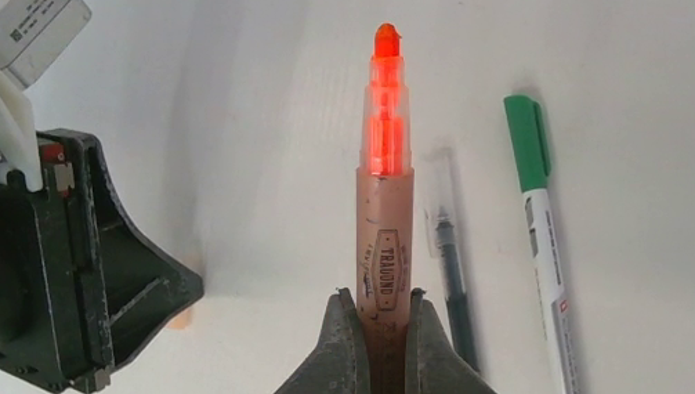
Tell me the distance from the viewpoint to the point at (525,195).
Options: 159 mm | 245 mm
245 mm
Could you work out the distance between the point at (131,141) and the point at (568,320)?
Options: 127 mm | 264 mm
264 mm
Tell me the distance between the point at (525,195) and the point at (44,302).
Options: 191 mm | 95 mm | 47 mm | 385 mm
191 mm
